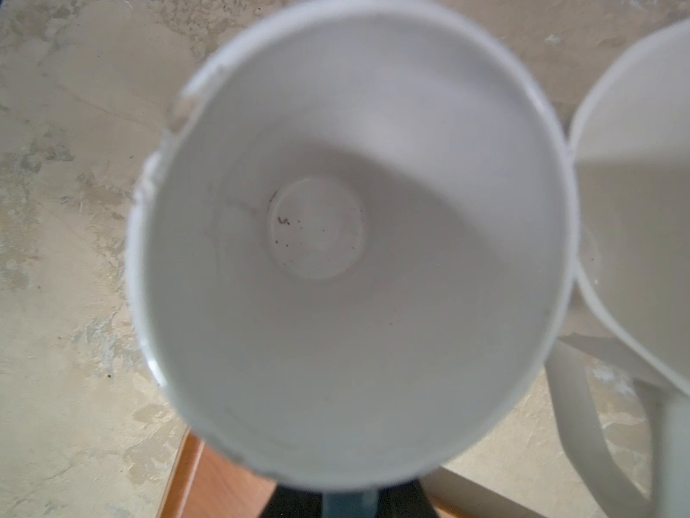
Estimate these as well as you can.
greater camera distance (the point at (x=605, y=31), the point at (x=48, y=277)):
The point at (x=48, y=277).
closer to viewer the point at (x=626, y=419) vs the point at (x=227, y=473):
The point at (x=626, y=419).
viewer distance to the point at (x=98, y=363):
223 mm.
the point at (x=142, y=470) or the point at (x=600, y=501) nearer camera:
The point at (x=600, y=501).
